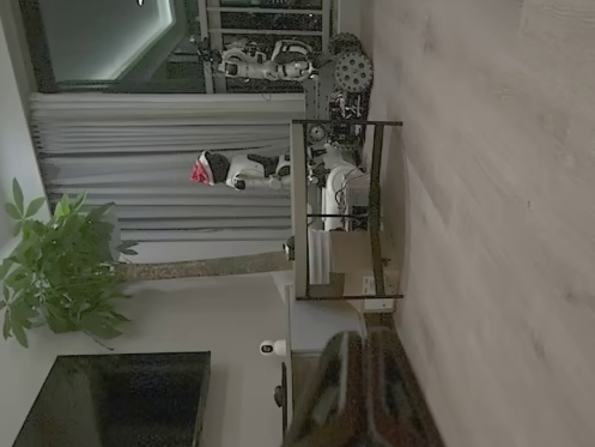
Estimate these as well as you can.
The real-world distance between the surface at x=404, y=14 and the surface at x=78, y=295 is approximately 258.3 centimeters.
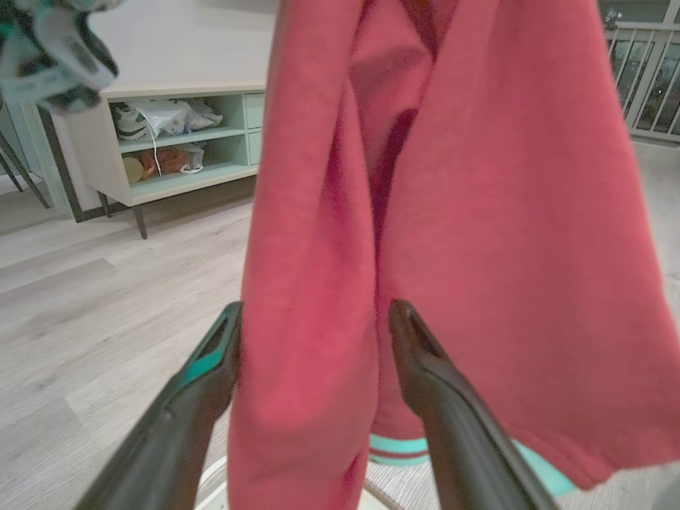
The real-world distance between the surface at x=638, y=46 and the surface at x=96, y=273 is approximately 427.6 centimeters.
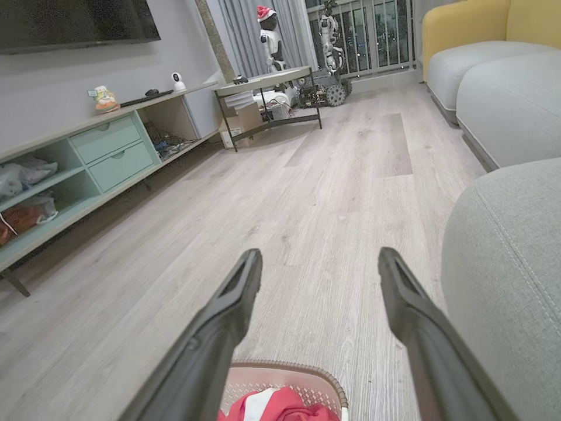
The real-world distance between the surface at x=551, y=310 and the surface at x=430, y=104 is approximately 244.7 centimeters.
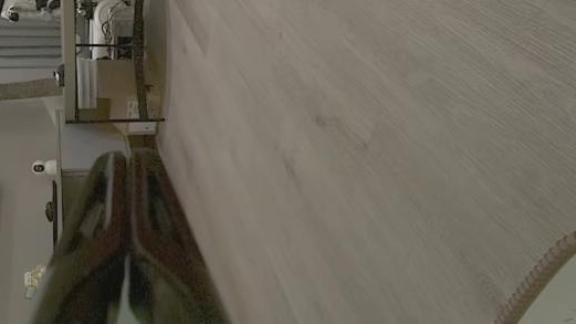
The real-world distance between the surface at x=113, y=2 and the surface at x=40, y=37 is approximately 91.5 centimeters.
